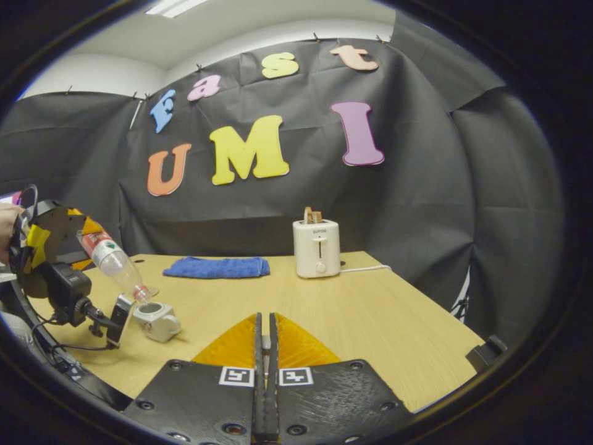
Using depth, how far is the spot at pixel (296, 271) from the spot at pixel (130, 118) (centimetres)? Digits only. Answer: 173.7
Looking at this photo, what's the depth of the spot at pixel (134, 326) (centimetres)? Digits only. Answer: 21.8
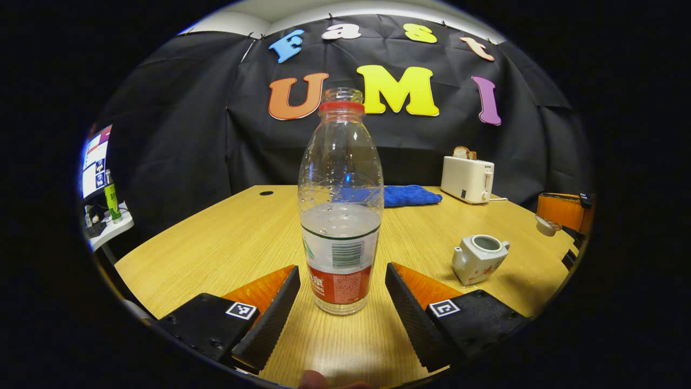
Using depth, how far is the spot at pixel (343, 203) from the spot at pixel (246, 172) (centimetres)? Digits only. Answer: 78.0
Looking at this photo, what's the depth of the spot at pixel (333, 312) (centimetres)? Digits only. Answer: 13.1
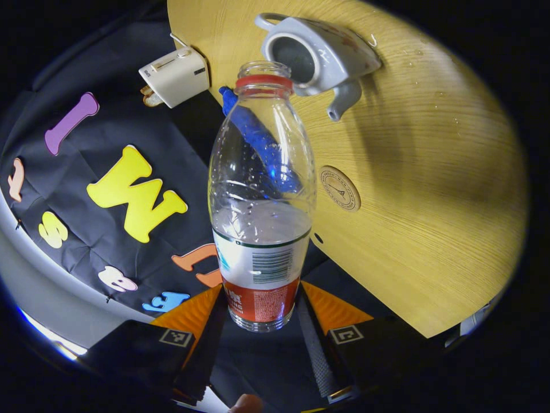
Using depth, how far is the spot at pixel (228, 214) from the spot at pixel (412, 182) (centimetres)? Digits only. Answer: 18.3
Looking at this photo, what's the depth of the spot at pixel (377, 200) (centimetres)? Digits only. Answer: 23.1
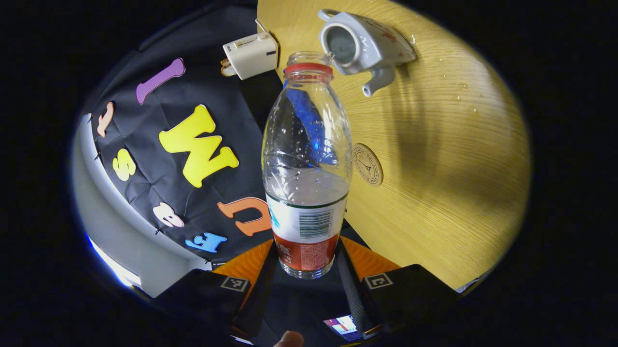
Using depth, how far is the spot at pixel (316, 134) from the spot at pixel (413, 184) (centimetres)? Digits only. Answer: 18.8
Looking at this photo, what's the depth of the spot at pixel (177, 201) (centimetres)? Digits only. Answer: 59.1
